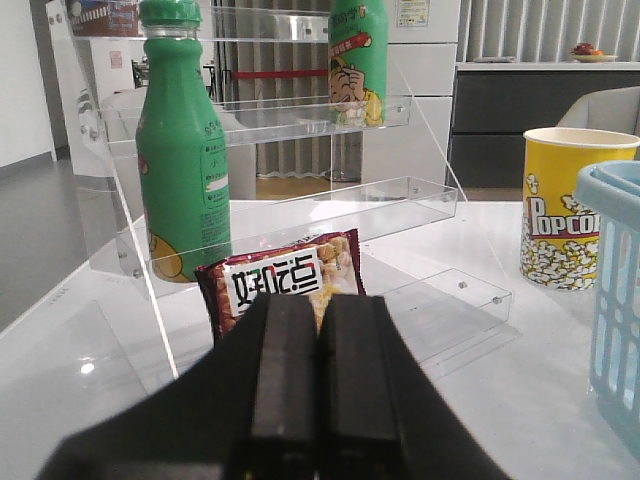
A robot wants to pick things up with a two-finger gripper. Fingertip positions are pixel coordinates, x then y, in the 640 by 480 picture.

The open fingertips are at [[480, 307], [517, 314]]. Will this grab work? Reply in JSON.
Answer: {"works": true}

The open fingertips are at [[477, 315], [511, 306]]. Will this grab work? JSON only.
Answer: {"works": true}

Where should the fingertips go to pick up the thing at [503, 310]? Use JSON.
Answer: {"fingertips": [[481, 317], [514, 308]]}

